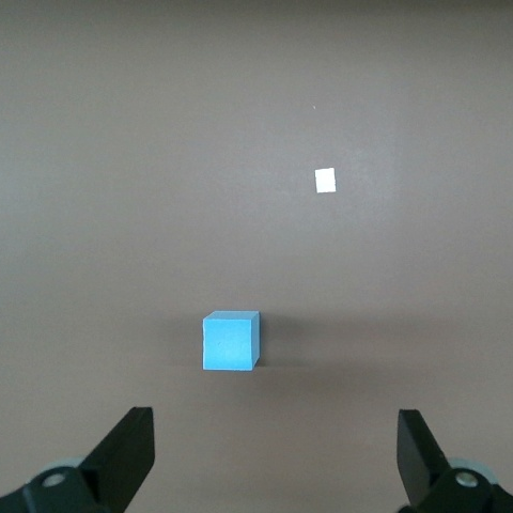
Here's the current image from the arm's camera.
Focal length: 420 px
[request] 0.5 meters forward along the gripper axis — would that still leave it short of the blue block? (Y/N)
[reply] N
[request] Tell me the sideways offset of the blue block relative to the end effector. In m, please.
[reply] Close to 0.08 meters to the left.
